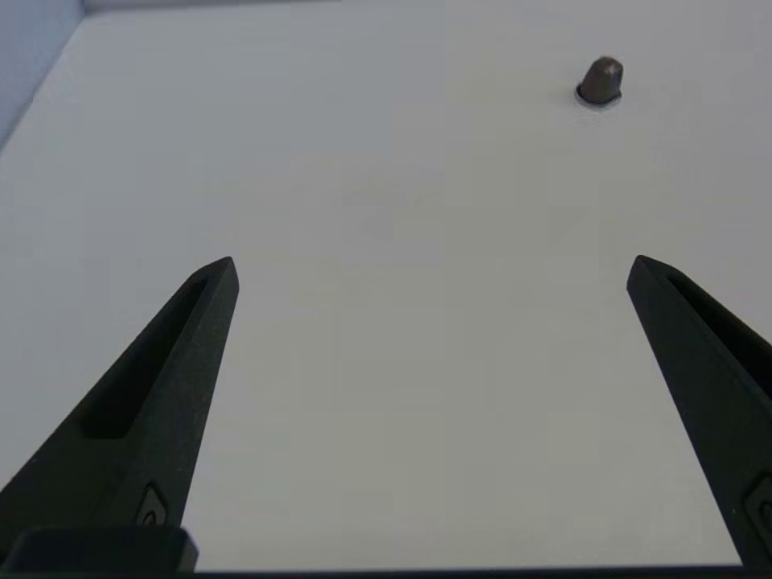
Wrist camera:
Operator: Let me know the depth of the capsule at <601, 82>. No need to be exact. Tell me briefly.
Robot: The camera sees the capsule at <601, 82> at a depth of 40 centimetres.
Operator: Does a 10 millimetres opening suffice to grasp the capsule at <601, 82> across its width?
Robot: no
